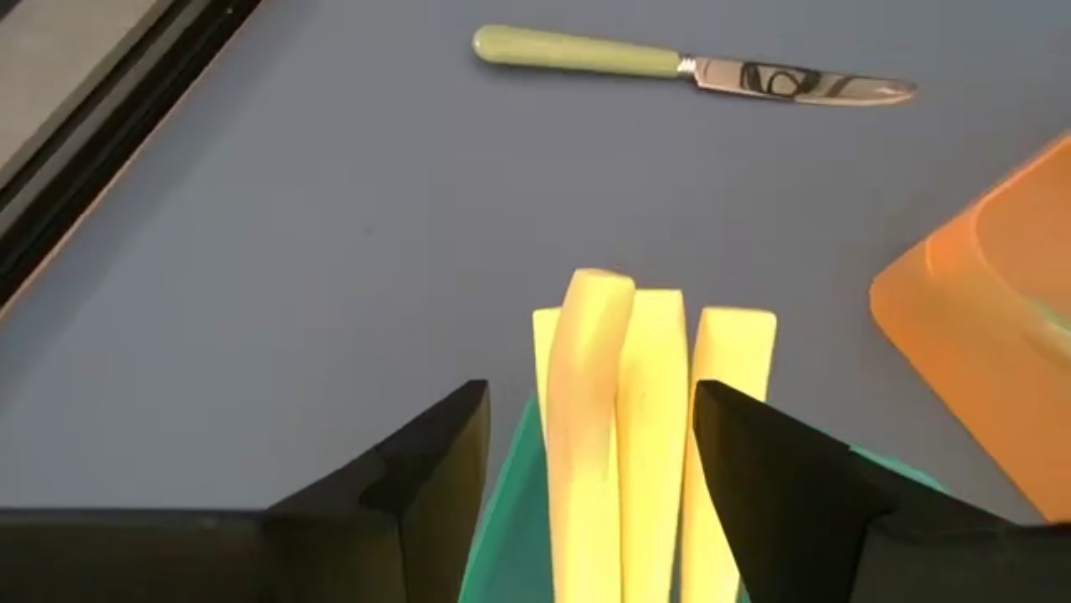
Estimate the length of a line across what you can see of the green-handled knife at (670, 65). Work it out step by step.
Actual size ≈ 22.0 cm
Endpoints: (473, 40), (910, 97)
Apparent size = √((910 - 473)² + (97 - 40)²) = 441 px
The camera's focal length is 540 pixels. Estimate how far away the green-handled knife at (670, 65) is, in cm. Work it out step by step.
Distance from the camera = focal length · actual size / apparent size = 540 · 22.0 / 441 = 26.9 cm
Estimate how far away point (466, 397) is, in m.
0.10
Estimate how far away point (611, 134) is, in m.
0.25
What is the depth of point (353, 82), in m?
0.25
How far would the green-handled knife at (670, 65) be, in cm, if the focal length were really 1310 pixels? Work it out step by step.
Distance from the camera = focal length · actual size / apparent size = 1310 · 22.0 / 441 = 65.4 cm
